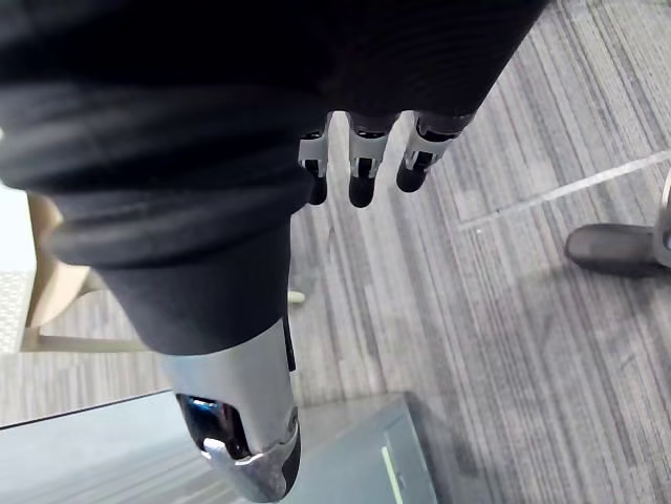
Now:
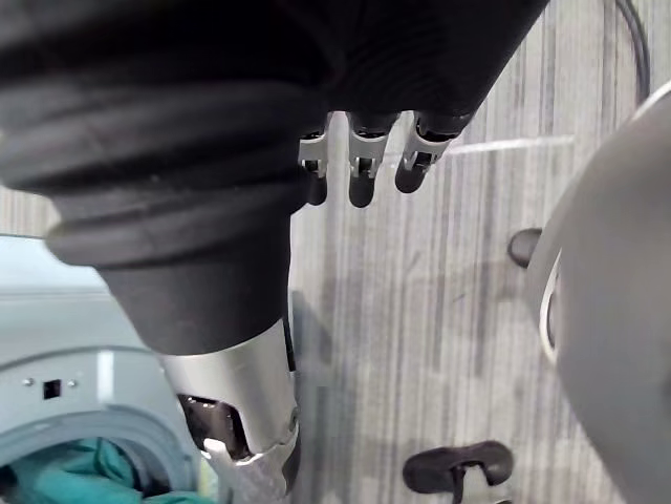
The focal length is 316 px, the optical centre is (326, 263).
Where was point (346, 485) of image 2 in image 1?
out of view
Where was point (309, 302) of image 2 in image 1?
[426, 402]
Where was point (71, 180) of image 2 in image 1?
on the gripper
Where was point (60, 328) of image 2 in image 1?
out of view
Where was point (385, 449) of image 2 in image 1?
out of view
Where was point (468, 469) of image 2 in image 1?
out of view
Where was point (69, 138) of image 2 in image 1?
on the gripper
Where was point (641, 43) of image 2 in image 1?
out of view
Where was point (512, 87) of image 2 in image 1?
[589, 118]
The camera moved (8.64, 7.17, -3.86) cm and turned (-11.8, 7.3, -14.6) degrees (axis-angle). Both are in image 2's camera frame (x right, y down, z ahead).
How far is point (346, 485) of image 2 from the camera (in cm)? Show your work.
Same point in image 1: out of view, so can't triangulate
Estimated depth ≈ 61.9 cm
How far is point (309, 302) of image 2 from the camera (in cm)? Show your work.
Same point in image 1: (426, 402)
Lens distortion: small
Without the rotation = (426, 402) rotated by (11.8, -7.3, 14.6) degrees = (352, 342)
Parallax in x = 352 - 309 = 43 px
Pixels from centre = 352 - 326 = 26 px
Depth = (focal length · move right - pixels from centre · move ahead) / parallax = (316 · 8.64 - 26 · (-3.86)) / 43 = (2730.24 - (-100.36)) / 43 = 2830.6 / 43 = 65.8 cm
